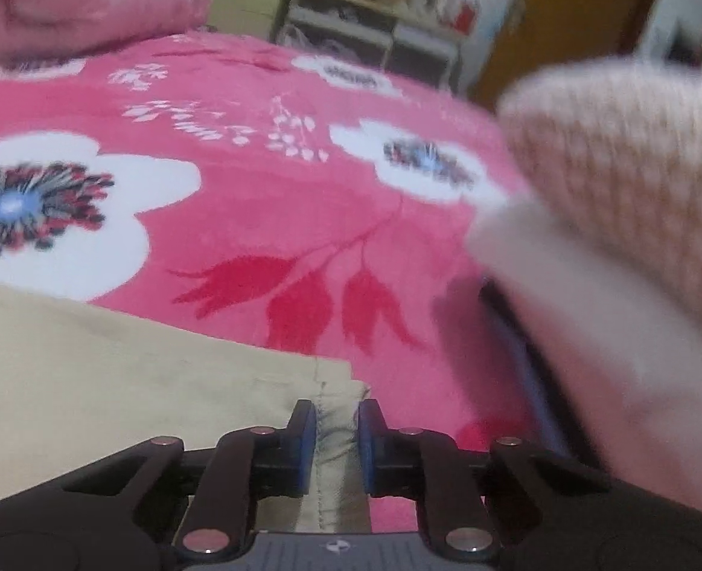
Operator: hey which is further back, the spot at pixel x=412, y=262 or the spot at pixel x=183, y=44
Robot: the spot at pixel x=183, y=44
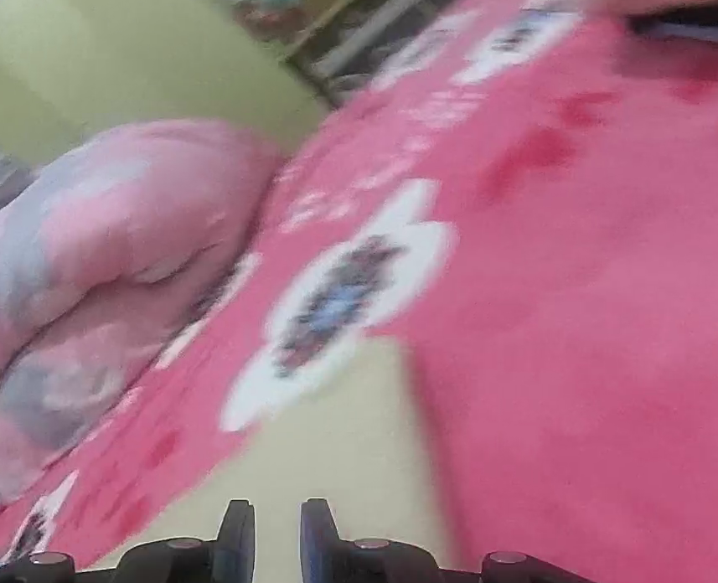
Operator: hey which is further back, the spot at pixel x=556, y=15 or the spot at pixel x=409, y=50
Robot: the spot at pixel x=409, y=50
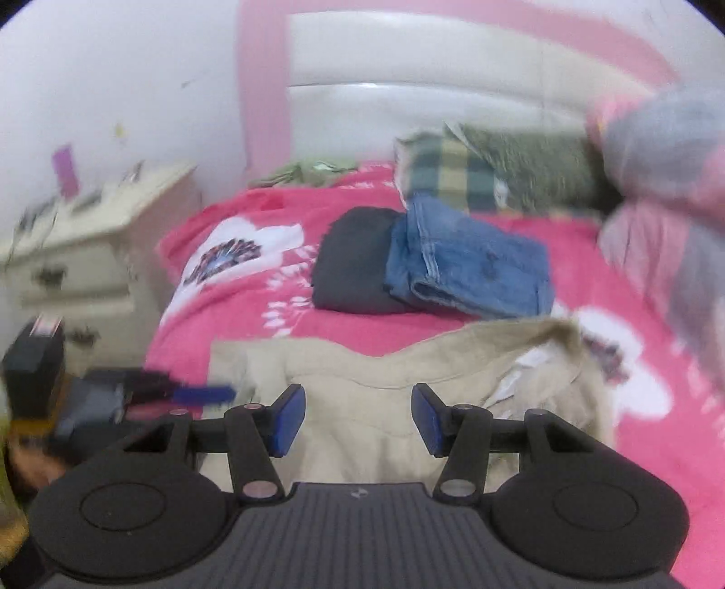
Operator: hey which is further back, the spot at pixel x=158, y=123 or the spot at pixel x=601, y=270
Robot: the spot at pixel x=158, y=123
